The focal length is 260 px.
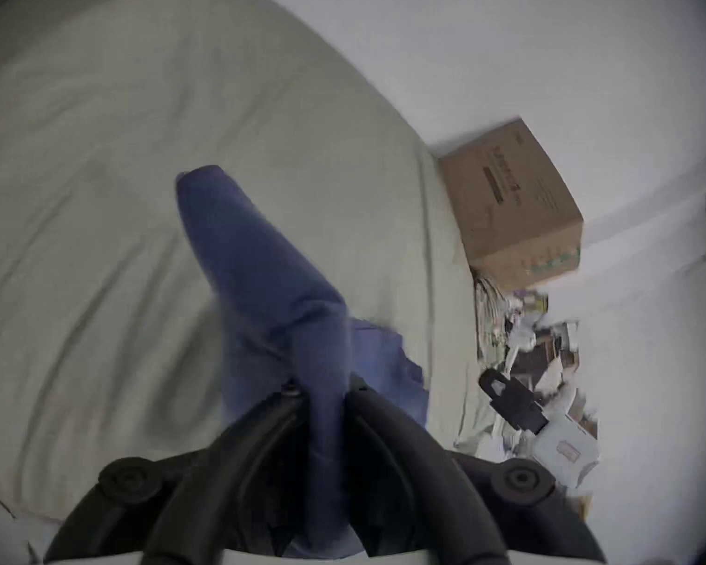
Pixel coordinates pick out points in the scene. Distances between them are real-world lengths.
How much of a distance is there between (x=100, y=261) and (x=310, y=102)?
0.47m

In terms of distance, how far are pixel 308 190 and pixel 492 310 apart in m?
0.81

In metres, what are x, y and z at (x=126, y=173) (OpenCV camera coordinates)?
(-0.204, -0.096, 0.165)

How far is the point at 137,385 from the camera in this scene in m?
0.14

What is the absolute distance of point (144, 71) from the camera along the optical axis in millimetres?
178

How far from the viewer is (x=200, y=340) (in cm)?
19.7

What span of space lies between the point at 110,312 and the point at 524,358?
9.439 feet

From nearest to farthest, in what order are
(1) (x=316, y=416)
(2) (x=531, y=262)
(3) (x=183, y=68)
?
(1) (x=316, y=416) < (3) (x=183, y=68) < (2) (x=531, y=262)

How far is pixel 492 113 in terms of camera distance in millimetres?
931

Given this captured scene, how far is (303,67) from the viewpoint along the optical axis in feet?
1.51

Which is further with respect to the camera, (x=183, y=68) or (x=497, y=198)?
(x=497, y=198)

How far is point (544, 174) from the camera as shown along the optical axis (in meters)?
0.82

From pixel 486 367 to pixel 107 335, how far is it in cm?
93.5

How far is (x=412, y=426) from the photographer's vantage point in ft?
0.23

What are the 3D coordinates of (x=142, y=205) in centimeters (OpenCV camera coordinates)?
(-18.4, -6.5, 17.6)

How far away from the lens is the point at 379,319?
405 mm

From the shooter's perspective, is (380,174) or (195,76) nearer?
(195,76)

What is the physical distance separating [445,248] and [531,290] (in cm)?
253.2

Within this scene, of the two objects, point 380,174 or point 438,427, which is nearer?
point 438,427

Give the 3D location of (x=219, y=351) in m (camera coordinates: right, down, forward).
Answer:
(-0.115, 0.063, 0.208)

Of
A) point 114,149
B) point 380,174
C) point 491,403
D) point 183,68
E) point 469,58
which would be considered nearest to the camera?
point 114,149

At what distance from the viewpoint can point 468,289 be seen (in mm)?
870

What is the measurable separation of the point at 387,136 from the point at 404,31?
0.44m
